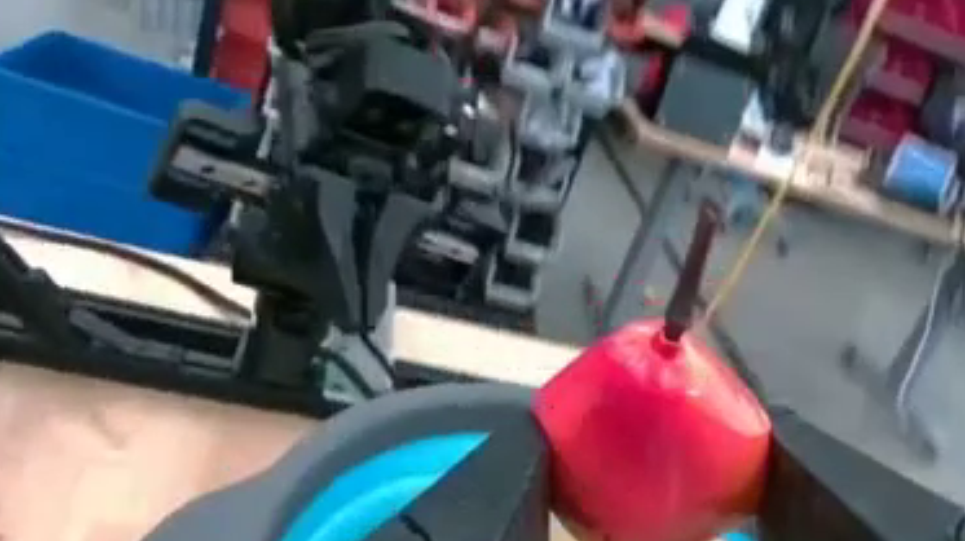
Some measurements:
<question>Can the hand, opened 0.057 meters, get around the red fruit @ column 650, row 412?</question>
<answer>yes</answer>
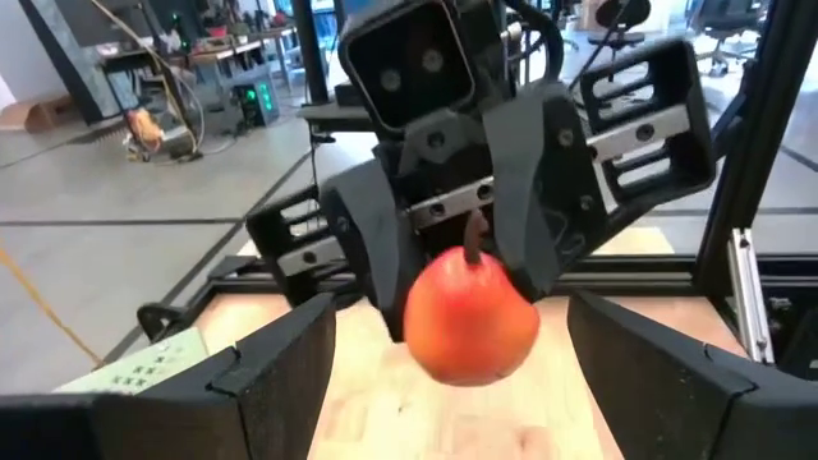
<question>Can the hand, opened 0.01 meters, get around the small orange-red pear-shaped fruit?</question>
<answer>no</answer>
